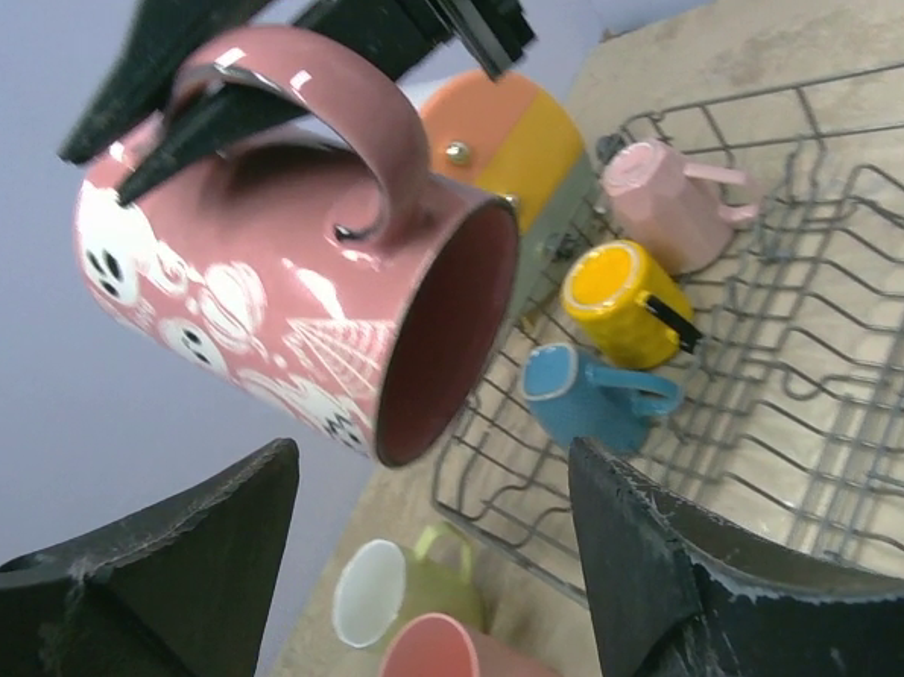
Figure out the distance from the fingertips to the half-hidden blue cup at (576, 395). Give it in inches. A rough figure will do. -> roughly 12 inches
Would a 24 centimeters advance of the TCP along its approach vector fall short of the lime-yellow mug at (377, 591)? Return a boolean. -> false
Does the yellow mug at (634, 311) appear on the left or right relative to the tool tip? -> right
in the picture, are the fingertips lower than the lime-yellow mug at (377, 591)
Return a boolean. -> false
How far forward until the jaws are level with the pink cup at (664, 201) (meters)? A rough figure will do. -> roughly 0.35 meters
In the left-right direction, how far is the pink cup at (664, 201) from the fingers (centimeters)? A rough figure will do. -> right by 18 centimeters
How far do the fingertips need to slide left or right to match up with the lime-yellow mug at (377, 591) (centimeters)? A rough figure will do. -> left by 7 centimeters
